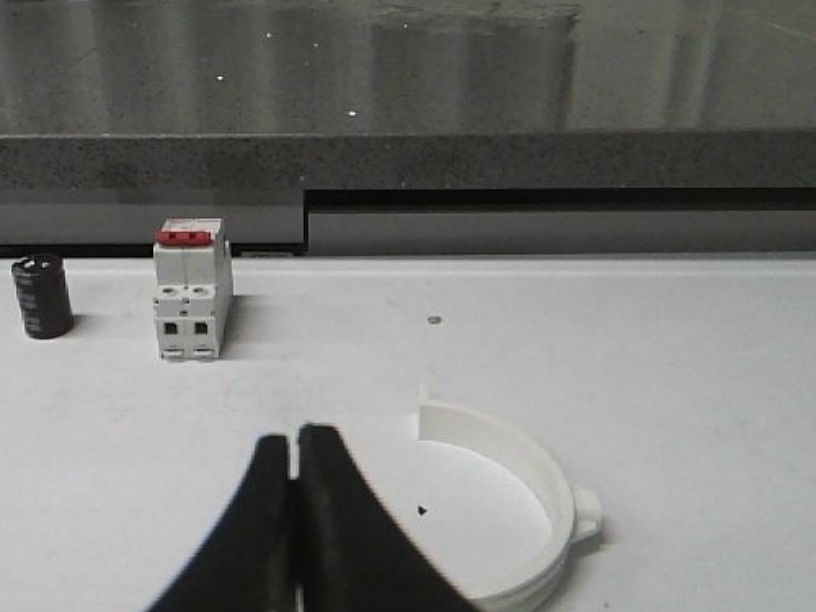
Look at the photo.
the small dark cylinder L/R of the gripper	left
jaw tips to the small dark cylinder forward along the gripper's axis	0.352 metres
